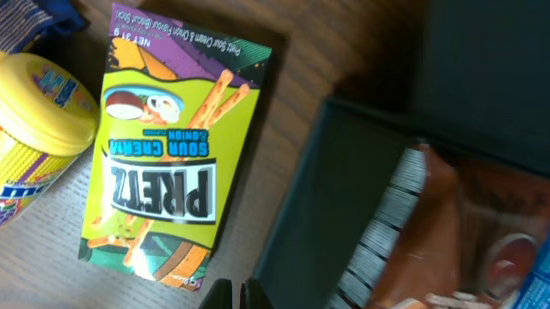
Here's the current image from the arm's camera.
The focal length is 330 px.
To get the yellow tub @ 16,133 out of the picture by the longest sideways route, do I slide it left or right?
right
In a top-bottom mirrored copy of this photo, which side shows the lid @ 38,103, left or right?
left
